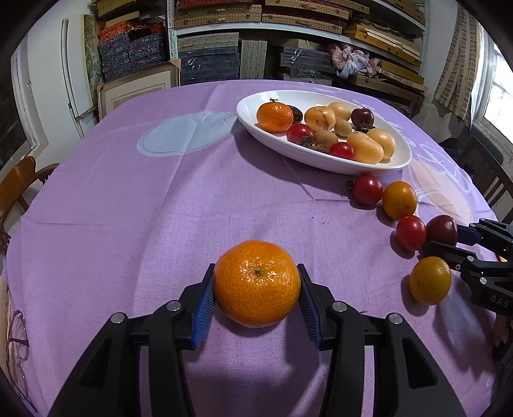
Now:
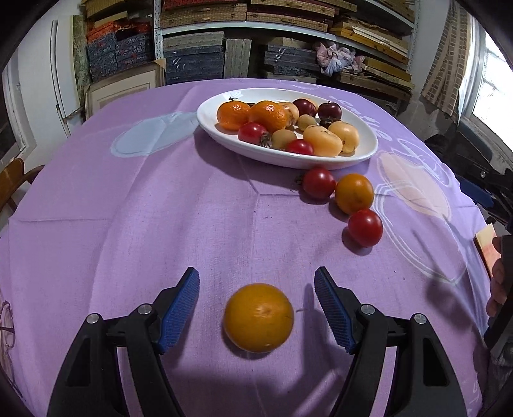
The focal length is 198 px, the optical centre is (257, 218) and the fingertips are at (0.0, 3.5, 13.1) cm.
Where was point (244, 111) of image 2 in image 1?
[286, 113]
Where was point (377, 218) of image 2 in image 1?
[422, 224]
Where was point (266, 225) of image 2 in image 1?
[325, 230]
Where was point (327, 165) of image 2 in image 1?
[373, 172]
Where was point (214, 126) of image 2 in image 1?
[256, 127]
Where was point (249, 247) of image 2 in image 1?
[312, 253]
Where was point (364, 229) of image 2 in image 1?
[411, 234]
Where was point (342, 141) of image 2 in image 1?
[382, 148]
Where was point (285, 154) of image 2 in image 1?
[339, 160]
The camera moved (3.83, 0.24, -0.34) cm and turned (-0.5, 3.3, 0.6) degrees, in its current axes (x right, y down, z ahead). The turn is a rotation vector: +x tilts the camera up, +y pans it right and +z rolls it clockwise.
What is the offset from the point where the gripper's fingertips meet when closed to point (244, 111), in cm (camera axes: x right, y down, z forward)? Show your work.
Match in image 1: (286, 113)
Lens distortion: too large to triangulate
Depth by eye ~ 22.1 cm
Right of the camera ~ -1.6 cm
Down from the camera ~ -13.4 cm
Offset = (right, down, depth) - fingertips = (-1.6, -13.4, 22.1) - (0.0, 3.5, 13.1) = (-1.6, -16.9, 9.0) cm
Is that point where the fingertips would close? no
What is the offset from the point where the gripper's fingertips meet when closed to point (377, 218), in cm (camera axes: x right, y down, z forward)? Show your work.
Match in image 1: (422, 224)
Lens distortion: too large to triangulate
Depth by eye ~ 13.6 cm
Right of the camera ~ 9.5 cm
Down from the camera ~ 0.0 cm
Offset = (right, down, depth) - fingertips = (9.5, 0.0, 13.6) - (0.0, 3.5, 13.1) = (9.5, -3.5, 0.5) cm
Is that point where the fingertips would close? no
